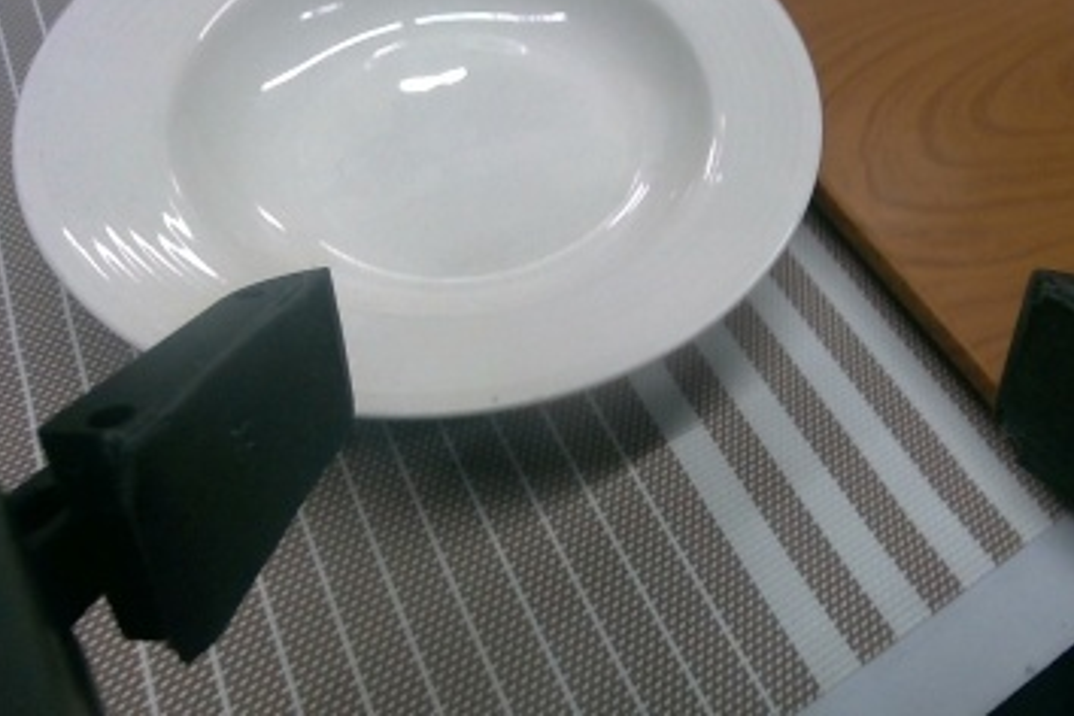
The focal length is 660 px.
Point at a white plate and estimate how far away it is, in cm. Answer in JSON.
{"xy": [420, 171], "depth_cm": 20.1}
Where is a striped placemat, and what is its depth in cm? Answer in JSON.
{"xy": [596, 565], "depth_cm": 15.8}
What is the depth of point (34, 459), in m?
0.156
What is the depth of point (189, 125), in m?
0.184
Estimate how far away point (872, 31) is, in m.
0.254
